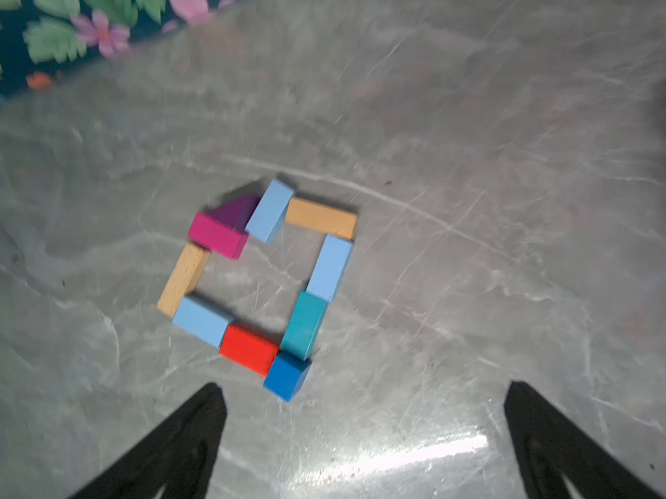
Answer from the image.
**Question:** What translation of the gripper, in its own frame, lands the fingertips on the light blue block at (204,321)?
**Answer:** Left: 16.3 centimeters, down: 12.9 centimeters, forward: 17.8 centimeters

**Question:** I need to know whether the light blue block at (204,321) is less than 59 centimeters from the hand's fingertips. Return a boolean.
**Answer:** True

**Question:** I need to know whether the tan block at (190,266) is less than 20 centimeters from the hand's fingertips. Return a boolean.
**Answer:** False

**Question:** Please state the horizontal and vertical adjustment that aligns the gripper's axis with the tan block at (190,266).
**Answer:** Left: 18.3 centimeters, down: 8.4 centimeters

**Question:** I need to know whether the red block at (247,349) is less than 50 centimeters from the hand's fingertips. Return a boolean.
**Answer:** True

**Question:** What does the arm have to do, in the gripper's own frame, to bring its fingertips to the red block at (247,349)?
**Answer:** Left: 11.2 centimeters, down: 14.5 centimeters, forward: 15.9 centimeters

